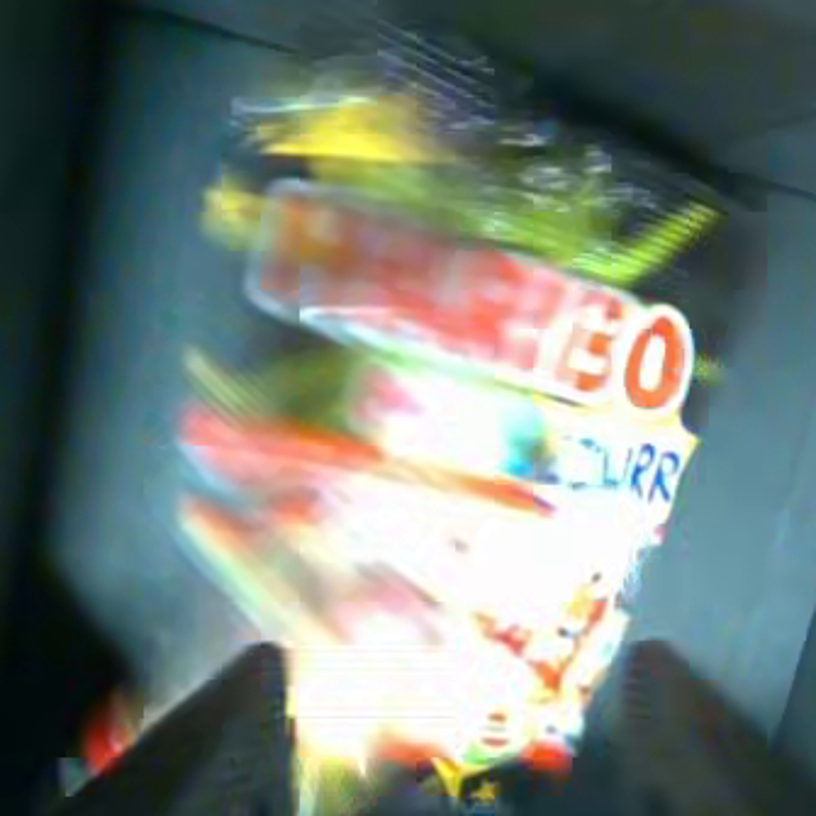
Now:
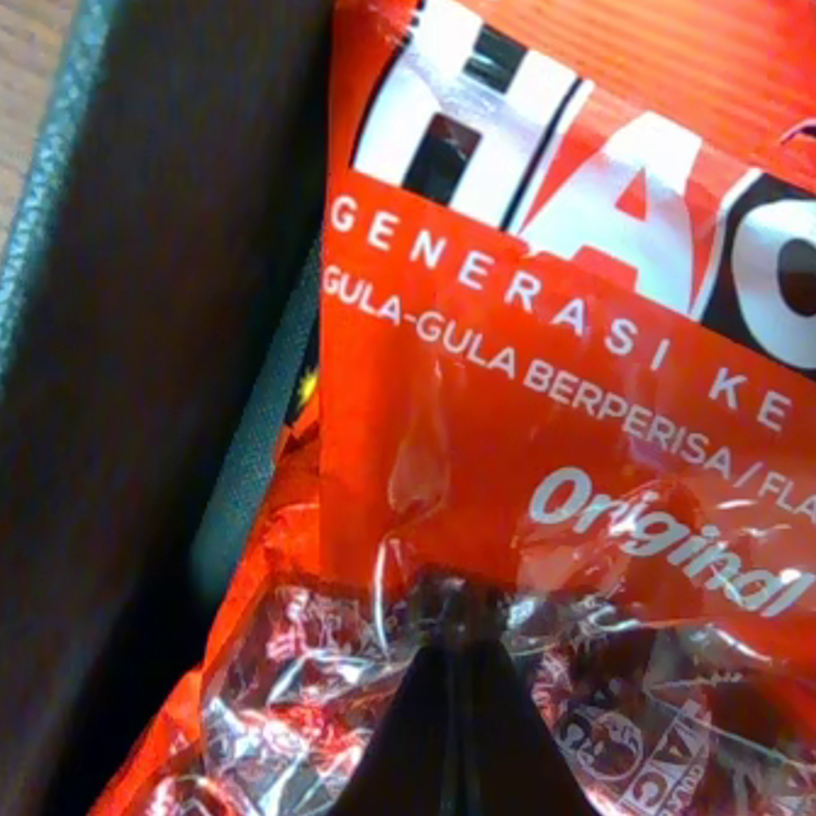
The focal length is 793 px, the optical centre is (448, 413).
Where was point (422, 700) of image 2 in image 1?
on the gripper
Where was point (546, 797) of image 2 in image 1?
on the gripper
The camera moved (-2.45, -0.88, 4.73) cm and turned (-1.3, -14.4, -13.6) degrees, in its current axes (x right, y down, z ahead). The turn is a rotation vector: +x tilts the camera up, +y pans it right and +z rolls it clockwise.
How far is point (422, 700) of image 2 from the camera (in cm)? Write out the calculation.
In image 1: it moves with the camera, so can't triangulate
Estimated depth ≈ 7.8 cm
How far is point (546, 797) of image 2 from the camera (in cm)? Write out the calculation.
In image 1: it moves with the camera, so can't triangulate
Estimated depth ≈ 6.3 cm
